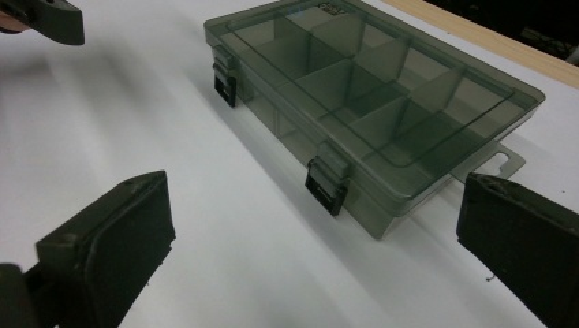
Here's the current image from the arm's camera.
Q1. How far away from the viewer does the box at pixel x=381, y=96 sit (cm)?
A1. 19.7 centimeters.

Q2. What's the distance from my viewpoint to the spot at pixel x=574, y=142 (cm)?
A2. It's roughly 21.7 centimeters from the lens.

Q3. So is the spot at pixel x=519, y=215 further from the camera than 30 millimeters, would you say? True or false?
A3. True

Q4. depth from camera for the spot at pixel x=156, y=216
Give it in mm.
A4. About 75 millimeters from the camera.

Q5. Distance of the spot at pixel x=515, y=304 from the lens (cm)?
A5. It's about 14.6 centimeters away.

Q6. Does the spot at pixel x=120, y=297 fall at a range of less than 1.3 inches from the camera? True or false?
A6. False

